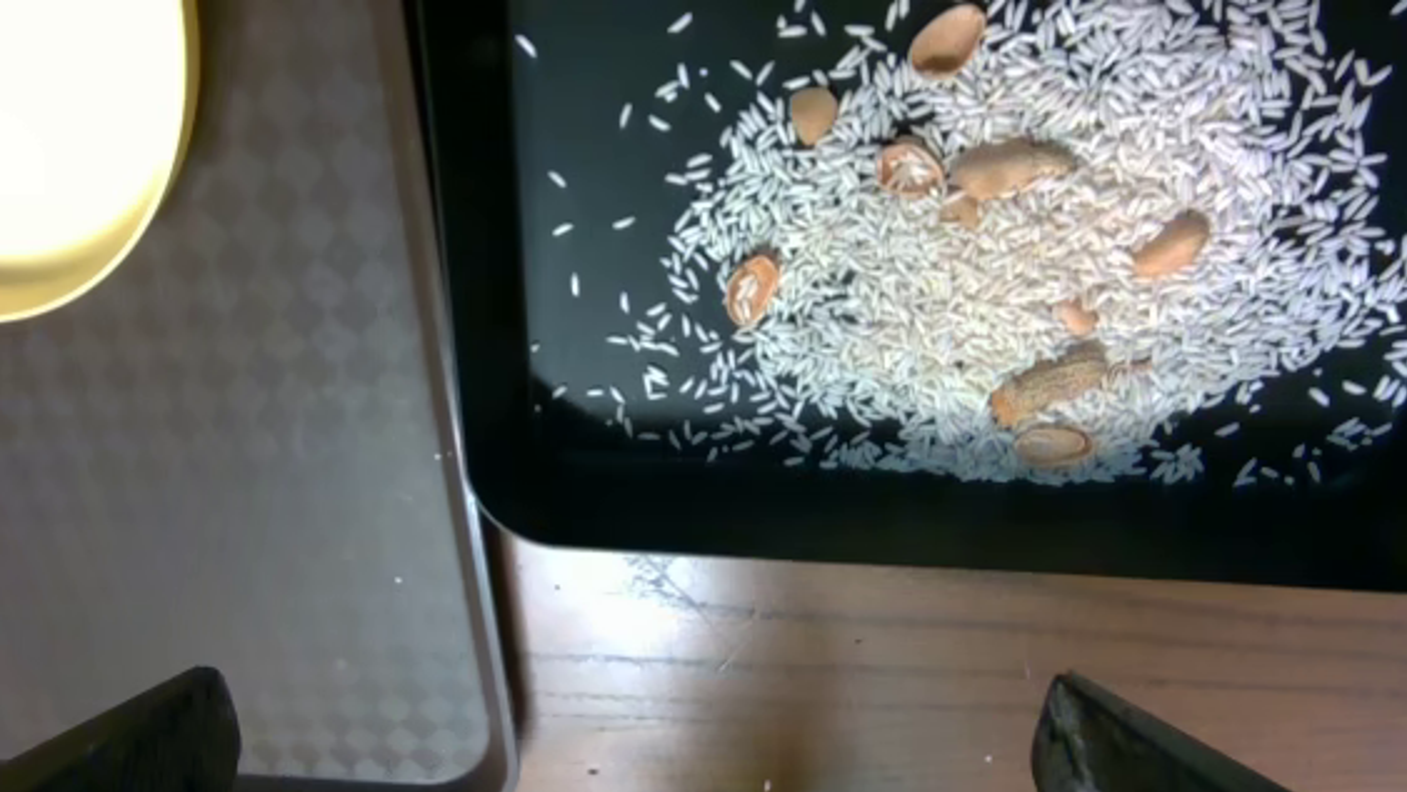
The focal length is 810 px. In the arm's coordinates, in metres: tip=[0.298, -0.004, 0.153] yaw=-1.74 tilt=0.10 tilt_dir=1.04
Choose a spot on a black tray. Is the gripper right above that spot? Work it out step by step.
Black tray: at (586, 488)
Where the gripper would land: (679, 356)
Gap right in the picture: about -0.027 m
Gap up in the picture: about -0.041 m
Picture right, in the arm's axes = (cos(yaw), sin(yaw)) = (cos(-1.74), sin(-1.74)) = (-0.168, -0.986)
Picture up, in the arm's axes = (-sin(yaw), cos(yaw)) = (0.986, -0.168)
Move = gap right * picture right + gap up * picture up = -0.027 * (-0.168, -0.986) + (-0.041) * (0.986, -0.168) = (-0.036, 0.034) m
Goal = tip + move = (0.298, -0.004) + (-0.036, 0.034) = (0.262, 0.030) m
Distance to move = sqrt((-0.036)^2 + 0.034^2) = 0.050 m
Lined up (within 0.02 m)? 0.050 >= 0.02, so no
